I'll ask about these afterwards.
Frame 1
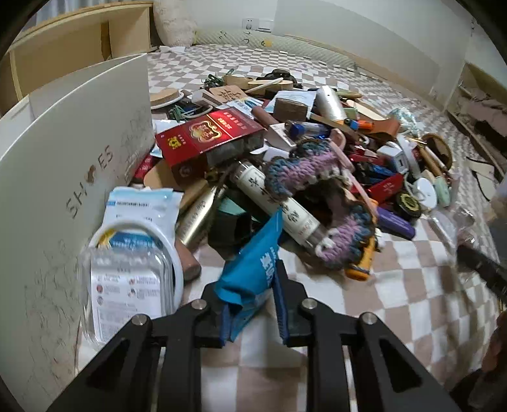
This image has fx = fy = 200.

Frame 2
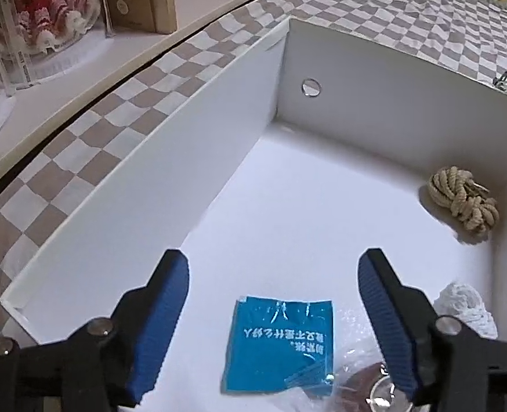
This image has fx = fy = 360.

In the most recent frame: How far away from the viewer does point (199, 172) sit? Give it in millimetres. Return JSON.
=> {"answer_mm": 248}
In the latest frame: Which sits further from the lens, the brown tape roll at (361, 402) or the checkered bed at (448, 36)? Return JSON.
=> {"answer": "checkered bed"}
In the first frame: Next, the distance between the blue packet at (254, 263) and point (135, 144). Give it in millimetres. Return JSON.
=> {"answer_mm": 169}
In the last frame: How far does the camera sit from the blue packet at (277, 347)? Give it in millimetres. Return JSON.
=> {"answer_mm": 209}
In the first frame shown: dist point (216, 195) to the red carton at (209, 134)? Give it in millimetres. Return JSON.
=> {"answer_mm": 53}
